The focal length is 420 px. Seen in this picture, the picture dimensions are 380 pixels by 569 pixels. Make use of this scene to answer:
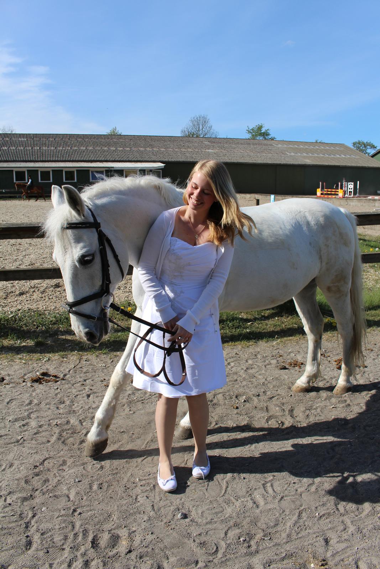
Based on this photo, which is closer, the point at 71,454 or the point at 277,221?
the point at 71,454

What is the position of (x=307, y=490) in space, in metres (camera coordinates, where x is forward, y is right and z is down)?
(2.61, 0.74, 1.29)

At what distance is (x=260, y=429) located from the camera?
3.39m

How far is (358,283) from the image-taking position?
13.7 feet

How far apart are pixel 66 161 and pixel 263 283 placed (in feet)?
111

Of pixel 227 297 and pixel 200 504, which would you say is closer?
pixel 200 504

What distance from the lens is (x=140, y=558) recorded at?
2.05 meters

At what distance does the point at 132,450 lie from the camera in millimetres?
3059

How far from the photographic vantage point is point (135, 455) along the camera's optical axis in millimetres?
2986

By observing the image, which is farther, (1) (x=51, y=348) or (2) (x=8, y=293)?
(2) (x=8, y=293)

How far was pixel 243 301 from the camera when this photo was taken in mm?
3369

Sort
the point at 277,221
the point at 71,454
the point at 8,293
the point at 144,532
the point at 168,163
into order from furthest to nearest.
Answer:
1. the point at 168,163
2. the point at 8,293
3. the point at 277,221
4. the point at 71,454
5. the point at 144,532

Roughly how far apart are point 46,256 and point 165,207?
19.6 ft

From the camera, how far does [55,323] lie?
5531mm

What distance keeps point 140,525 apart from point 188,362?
91 centimetres

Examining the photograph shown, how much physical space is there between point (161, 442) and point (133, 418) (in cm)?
99

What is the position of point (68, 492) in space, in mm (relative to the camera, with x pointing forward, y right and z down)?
(2568, -744, 1281)

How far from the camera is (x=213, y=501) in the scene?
2.48m

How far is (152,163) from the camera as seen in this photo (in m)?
34.7

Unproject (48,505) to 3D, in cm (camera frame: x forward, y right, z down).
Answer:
(245, -83, 130)

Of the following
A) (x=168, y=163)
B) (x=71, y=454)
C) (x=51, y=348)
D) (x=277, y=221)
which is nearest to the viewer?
(x=71, y=454)

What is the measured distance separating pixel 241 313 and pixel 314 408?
2.48m

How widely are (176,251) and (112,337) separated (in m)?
3.13
